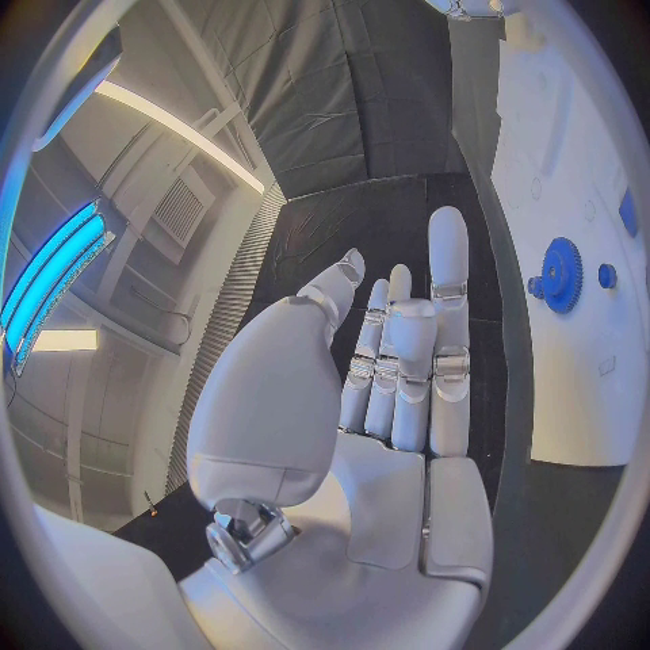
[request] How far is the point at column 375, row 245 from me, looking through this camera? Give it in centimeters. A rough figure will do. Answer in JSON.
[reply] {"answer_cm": 90}
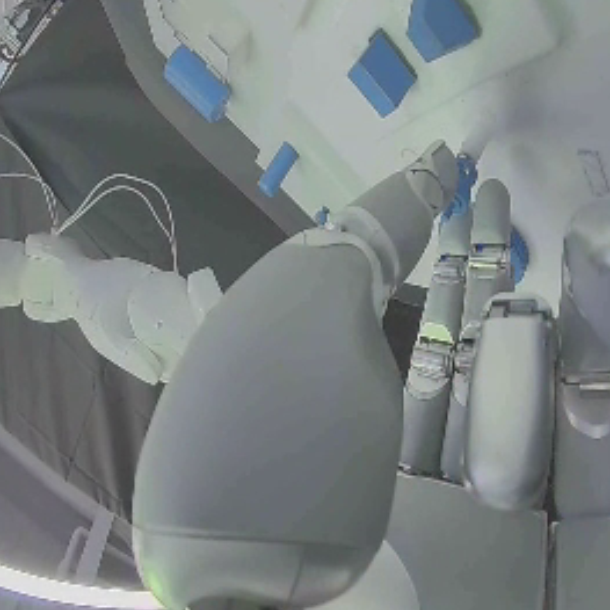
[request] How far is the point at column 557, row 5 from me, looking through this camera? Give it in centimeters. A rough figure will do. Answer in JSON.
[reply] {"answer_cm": 5}
